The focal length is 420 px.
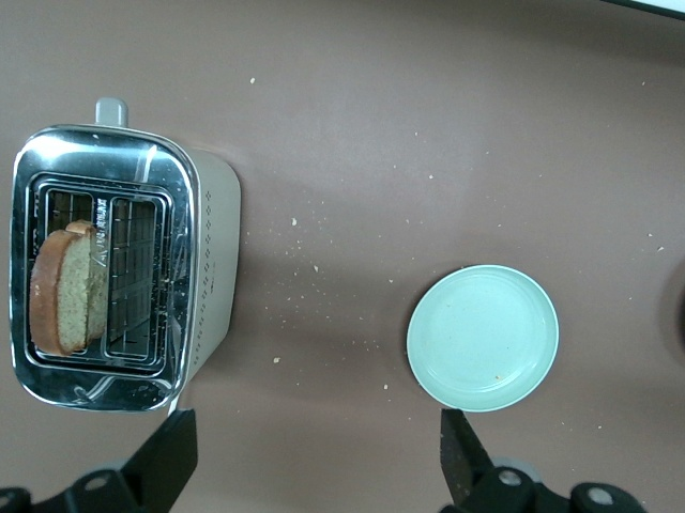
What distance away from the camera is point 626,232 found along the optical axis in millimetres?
541

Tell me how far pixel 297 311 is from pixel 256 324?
2.21 inches

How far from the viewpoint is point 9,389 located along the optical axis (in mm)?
548

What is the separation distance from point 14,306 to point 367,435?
17.11 inches

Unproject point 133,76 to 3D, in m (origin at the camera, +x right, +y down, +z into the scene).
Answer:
(-0.255, -0.222, 0.493)

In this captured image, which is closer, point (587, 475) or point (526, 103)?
point (526, 103)

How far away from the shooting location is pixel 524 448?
584 mm

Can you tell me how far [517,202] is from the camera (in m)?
0.531

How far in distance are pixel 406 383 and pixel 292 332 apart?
0.169m

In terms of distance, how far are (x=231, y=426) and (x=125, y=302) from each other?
0.273 meters

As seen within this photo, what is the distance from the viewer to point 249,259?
53.1 cm

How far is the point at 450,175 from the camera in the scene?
52.4 centimetres

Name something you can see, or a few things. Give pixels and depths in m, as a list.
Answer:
- toaster (210, 267): 0.395 m
- pale green plate (484, 337): 0.550 m

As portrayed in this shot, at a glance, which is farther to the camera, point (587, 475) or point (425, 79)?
point (587, 475)

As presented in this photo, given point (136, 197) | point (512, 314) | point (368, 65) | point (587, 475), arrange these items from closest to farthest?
point (136, 197)
point (368, 65)
point (512, 314)
point (587, 475)

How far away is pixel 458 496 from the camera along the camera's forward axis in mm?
119

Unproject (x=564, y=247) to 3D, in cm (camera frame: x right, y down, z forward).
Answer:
(28.7, -1.8, 54.2)

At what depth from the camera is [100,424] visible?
22.03 inches
